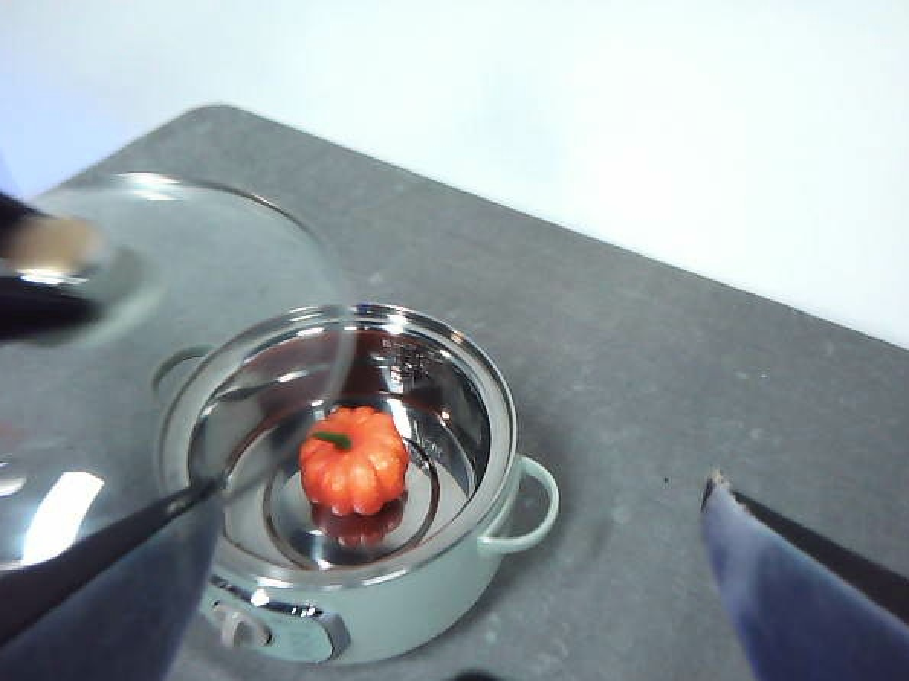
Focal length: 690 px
The orange pumpkin located at (355, 458) is located 36cm from the end effector's fingertips.
To line up with the open sage-green pot located at (422, 611), the gripper must shift left.
To be aimed dead at the open sage-green pot located at (422, 611), I should move in my camera view down.
Depth-wise, along the approach, the open sage-green pot located at (422, 611) lies in front of the fingers by 24cm.
